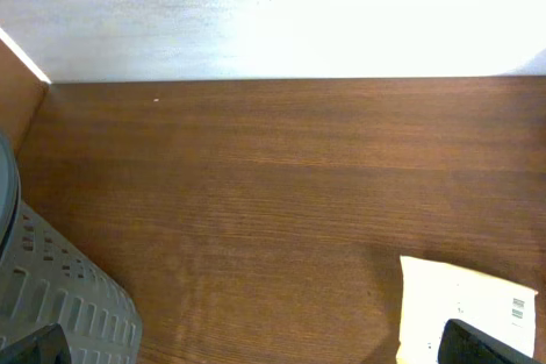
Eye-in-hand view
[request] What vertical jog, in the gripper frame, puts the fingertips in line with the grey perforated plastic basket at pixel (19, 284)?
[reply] down 63 mm
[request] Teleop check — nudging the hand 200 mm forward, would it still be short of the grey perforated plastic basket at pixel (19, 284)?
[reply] no
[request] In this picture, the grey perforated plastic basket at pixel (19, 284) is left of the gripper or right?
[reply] left
